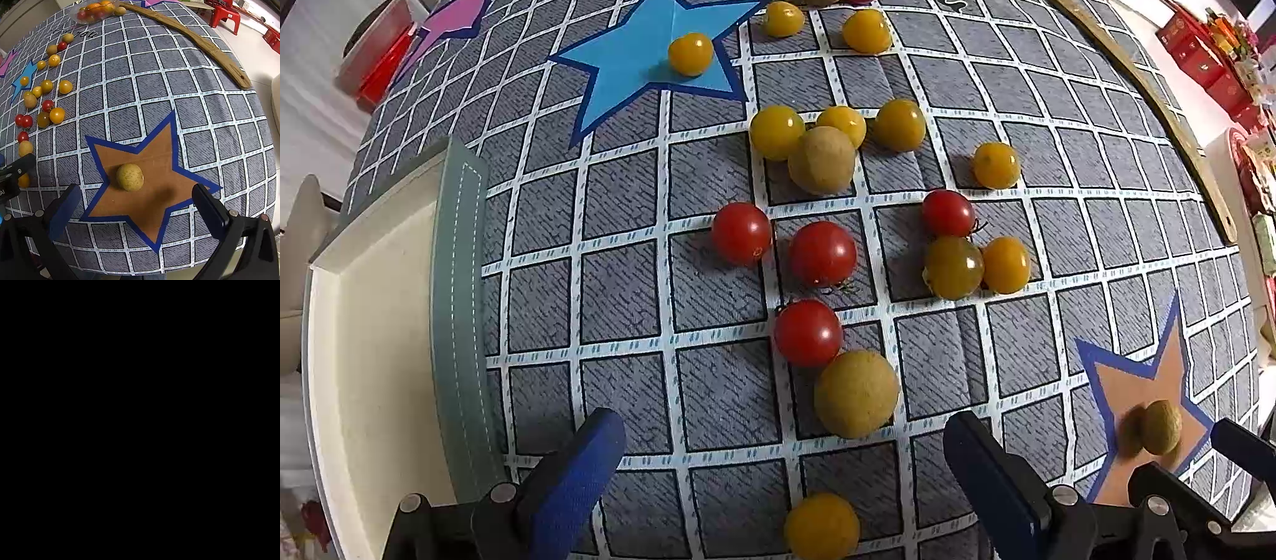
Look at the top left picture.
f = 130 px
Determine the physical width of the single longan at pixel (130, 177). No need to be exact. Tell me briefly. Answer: The span of the single longan at pixel (130, 177) from edge to edge is 3 cm.
